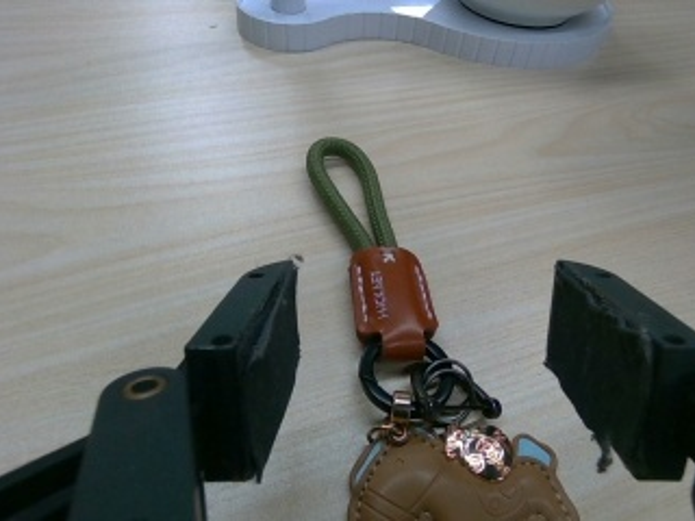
Operator: The tan leather charm near 394,311: how wide? (in inches)
Robot: 0.9
Operator: How far does the camera sit from the tan leather charm near 394,311? (in inches)
Robot: 5.5
Operator: Give the depth of the keychain relative to the camera. (in inches)
Robot: 4.6
